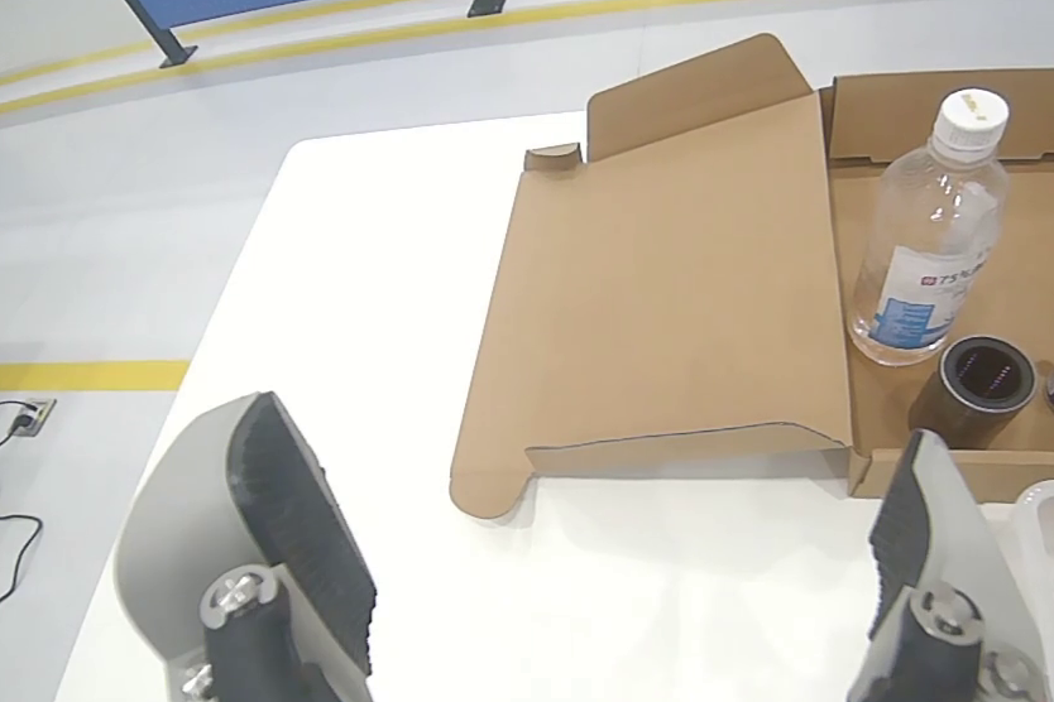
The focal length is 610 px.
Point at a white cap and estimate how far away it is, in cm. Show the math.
Pixel: (973, 118)
Endpoints: (956, 160), (983, 89)
Size in the image = sqrt((983 - 956)^2 + (160 - 89)^2) = 76 px
Physical size ≈ 3.4 cm
Distance from the camera = focal length * physical size / size in the image = 610 * 3.4 / 76 = 27.3 cm
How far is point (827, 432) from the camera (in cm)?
33.8
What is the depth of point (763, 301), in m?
0.40
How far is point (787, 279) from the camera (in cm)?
39.9
